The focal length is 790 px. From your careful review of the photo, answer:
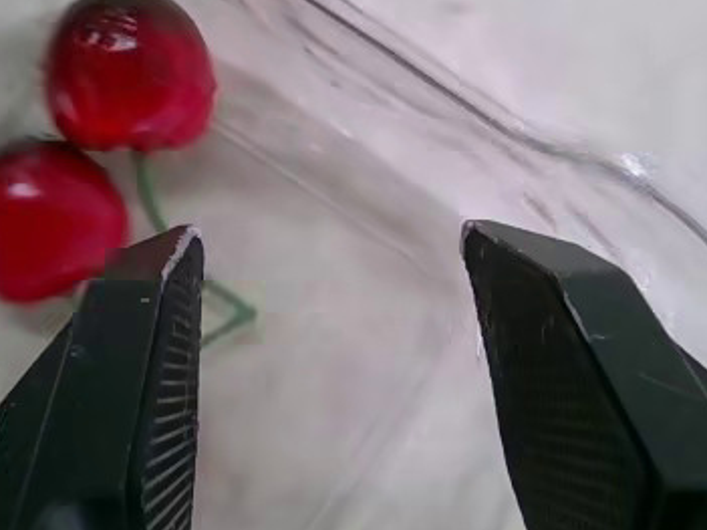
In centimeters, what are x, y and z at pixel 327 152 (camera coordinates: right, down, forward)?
(-0.6, -2.4, 16.4)

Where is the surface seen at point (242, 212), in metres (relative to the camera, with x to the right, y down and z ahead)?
(-0.023, -0.011, 0.164)

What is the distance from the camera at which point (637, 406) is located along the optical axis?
0.222 feet

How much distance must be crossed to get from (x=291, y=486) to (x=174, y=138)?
8.1 cm

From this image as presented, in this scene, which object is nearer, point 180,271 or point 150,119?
point 180,271

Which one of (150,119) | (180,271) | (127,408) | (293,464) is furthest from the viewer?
(293,464)

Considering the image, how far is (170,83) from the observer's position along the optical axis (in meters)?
0.137

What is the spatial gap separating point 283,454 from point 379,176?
2.49 inches

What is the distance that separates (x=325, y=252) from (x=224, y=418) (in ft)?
0.136

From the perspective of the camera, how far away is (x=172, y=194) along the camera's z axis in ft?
0.524

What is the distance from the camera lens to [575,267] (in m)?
0.083

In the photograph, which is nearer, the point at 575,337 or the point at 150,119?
the point at 575,337

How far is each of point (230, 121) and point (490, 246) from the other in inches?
3.01

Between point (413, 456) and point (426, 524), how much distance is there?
1.6 cm

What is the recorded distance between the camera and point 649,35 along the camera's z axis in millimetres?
172

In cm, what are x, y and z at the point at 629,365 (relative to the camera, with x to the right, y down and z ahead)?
(2.3, 0.8, 7.0)

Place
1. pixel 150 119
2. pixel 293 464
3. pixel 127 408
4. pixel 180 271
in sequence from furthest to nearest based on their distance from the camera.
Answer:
pixel 293 464 > pixel 150 119 > pixel 180 271 > pixel 127 408

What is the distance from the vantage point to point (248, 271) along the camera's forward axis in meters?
0.166

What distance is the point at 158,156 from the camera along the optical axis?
6.16 inches

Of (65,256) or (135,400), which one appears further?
(65,256)

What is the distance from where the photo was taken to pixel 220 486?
0.173 m

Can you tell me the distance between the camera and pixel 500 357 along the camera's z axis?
0.098 m
